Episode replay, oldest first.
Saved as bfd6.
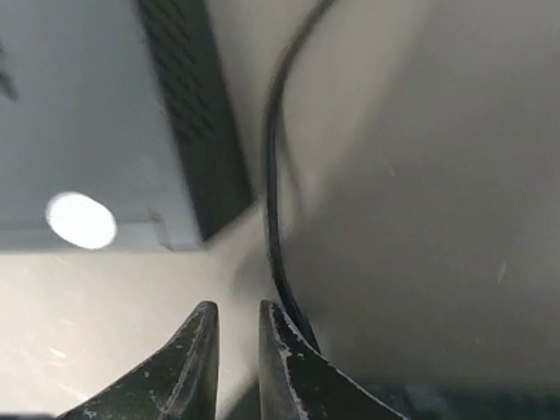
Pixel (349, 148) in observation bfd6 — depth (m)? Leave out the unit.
0.127

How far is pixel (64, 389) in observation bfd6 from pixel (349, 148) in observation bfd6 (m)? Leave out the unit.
0.162

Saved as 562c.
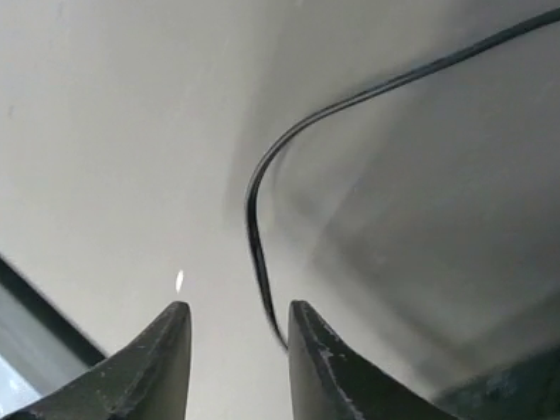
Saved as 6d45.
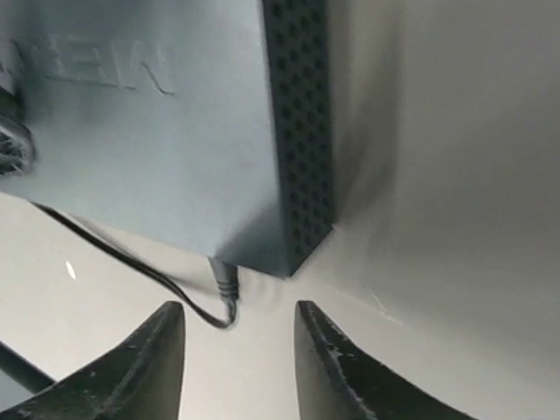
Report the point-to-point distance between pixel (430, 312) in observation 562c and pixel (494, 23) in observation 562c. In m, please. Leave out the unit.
0.074

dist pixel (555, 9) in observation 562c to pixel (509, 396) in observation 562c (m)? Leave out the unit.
0.086

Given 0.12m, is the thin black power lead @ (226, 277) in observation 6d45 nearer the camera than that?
no

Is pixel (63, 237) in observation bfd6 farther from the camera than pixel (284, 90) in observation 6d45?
yes

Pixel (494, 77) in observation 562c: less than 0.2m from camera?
yes

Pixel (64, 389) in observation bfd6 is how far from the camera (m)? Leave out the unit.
0.217

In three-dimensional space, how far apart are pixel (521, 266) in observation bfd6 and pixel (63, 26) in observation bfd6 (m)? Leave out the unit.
0.110

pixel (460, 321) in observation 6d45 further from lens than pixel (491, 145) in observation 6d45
yes

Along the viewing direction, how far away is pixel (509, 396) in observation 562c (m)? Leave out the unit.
0.130

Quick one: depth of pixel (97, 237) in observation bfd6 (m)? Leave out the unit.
0.137

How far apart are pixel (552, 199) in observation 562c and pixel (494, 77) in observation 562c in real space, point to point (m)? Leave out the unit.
0.026

